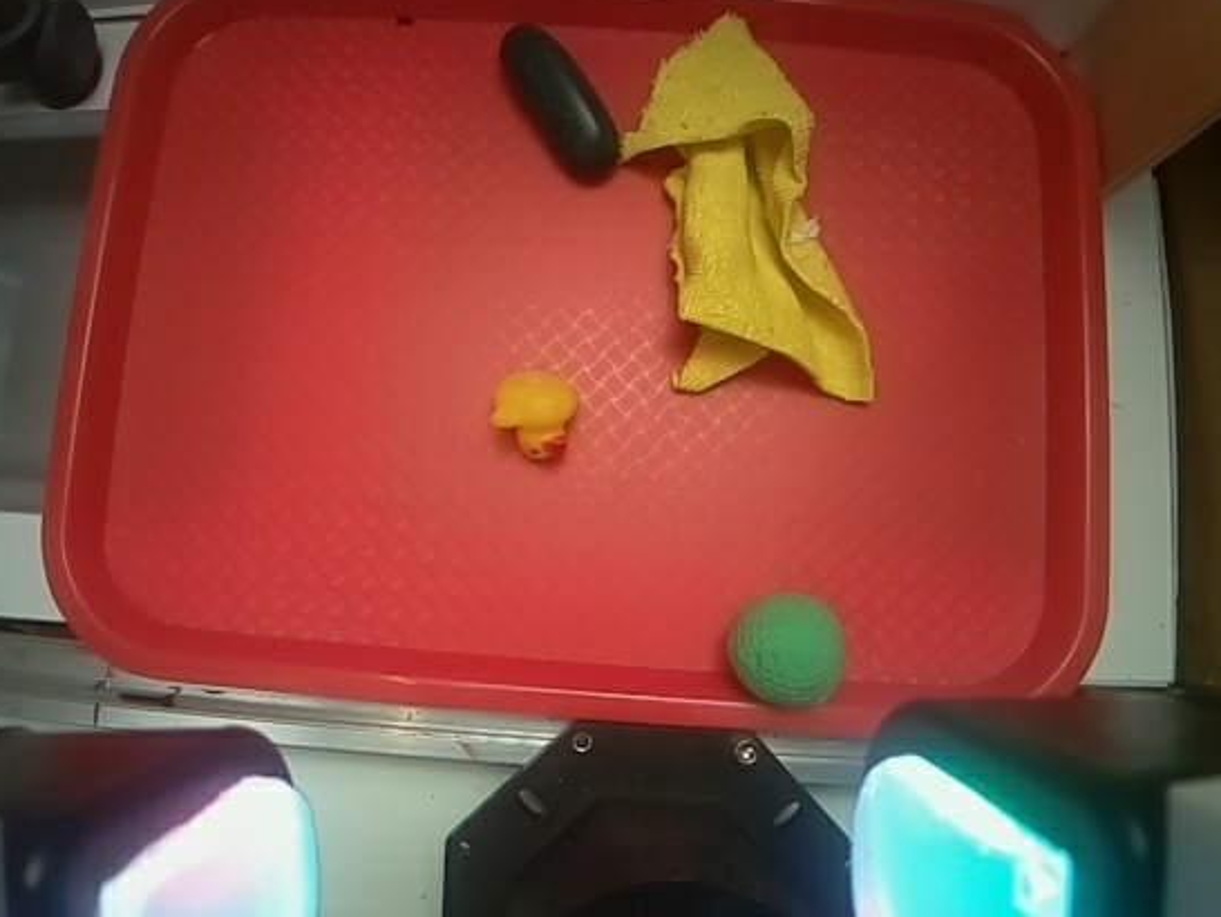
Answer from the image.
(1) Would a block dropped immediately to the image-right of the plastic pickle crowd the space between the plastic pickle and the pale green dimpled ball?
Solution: yes
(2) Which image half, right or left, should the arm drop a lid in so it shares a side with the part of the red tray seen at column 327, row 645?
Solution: left
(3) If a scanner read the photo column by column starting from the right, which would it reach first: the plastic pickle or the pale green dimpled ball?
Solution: the pale green dimpled ball
